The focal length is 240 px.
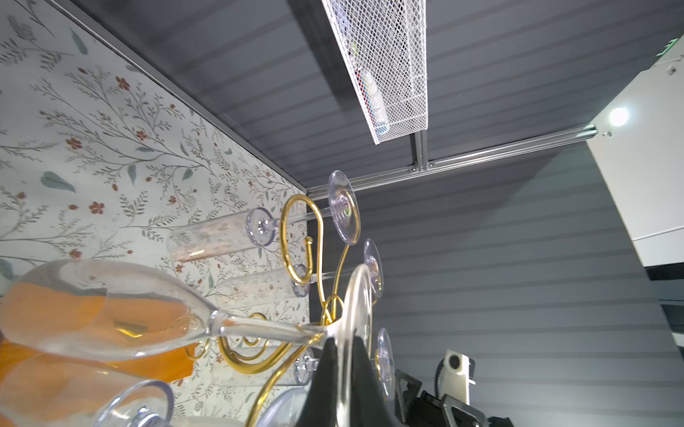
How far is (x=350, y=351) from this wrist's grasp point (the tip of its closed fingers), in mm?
14

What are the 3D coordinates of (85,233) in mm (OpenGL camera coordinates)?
(-332, -24, -308)

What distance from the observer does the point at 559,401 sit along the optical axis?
0.602 meters

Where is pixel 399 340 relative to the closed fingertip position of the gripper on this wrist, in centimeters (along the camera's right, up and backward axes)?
(18.2, -32.6, -66.9)

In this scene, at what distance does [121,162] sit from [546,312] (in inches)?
39.21

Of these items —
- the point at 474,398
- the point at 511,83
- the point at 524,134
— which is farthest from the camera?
the point at 524,134

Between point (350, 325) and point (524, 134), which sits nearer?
point (350, 325)

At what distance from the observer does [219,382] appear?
45.5cm

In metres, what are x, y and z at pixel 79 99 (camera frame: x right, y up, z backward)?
(-0.357, 0.146, -0.325)

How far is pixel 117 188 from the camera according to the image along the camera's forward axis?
0.350 meters

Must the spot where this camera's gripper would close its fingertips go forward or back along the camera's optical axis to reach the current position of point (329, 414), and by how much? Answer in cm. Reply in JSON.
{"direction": "back", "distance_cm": 3.4}

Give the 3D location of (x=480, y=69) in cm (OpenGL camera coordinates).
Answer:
(29.1, 28.6, -50.5)

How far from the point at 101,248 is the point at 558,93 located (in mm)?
948

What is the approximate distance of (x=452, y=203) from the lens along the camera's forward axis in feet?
2.677

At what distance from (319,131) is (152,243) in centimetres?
45.1

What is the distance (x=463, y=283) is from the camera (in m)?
0.743

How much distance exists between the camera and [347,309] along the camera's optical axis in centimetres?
9.0

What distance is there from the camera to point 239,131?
25.31 inches

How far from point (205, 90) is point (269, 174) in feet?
0.861

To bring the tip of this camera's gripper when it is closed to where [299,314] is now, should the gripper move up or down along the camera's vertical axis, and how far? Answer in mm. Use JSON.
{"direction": "down", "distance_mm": 247}

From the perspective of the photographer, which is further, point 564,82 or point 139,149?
point 564,82

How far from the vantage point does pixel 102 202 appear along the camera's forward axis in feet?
1.087

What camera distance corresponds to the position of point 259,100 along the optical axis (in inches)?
21.55

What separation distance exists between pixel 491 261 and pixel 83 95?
951 mm

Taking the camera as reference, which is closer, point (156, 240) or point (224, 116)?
point (156, 240)

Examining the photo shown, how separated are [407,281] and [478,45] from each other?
61.8 cm

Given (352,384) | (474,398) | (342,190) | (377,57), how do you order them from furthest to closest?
(474,398)
(377,57)
(342,190)
(352,384)
